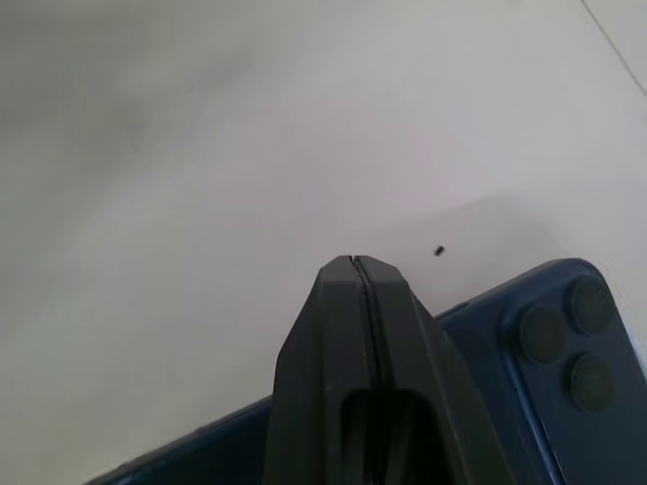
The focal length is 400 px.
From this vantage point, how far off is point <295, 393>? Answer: approximately 0.061 meters
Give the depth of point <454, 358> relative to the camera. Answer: approximately 0.066 meters
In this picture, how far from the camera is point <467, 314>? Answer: approximately 0.112 meters
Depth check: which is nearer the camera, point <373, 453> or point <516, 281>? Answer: point <373, 453>
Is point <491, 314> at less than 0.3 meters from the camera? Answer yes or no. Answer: yes
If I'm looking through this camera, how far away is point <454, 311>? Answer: approximately 0.114 meters
